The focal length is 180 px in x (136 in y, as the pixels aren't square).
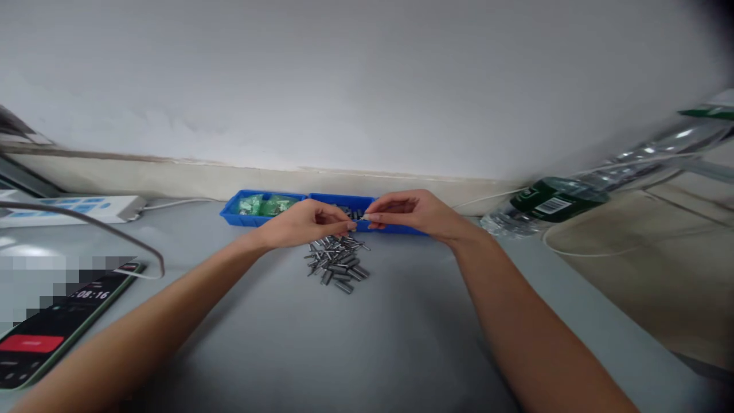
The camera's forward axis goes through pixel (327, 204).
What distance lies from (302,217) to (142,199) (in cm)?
41.1

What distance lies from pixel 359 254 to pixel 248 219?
228 millimetres

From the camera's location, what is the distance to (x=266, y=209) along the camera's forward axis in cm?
35.8

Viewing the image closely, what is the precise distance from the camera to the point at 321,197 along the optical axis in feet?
1.302

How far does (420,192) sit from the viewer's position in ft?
0.789

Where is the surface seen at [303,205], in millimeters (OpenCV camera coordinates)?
(-31, 1, 232)

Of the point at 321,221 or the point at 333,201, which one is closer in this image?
the point at 321,221

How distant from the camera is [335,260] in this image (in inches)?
12.38

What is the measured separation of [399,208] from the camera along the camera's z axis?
0.914 feet

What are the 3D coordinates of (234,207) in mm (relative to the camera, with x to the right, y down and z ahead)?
(-187, 6, 364)

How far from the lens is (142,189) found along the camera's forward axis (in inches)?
15.92

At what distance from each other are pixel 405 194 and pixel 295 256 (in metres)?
0.227

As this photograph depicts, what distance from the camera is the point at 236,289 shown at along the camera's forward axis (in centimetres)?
26.9

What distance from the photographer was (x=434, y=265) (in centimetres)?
31.8

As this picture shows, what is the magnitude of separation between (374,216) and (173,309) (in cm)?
25.4

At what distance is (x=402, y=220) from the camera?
0.765ft

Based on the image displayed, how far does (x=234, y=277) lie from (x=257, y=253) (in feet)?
0.149

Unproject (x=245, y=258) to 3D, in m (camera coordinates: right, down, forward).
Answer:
(-0.092, 0.078, 0.201)

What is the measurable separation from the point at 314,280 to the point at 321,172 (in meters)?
0.251
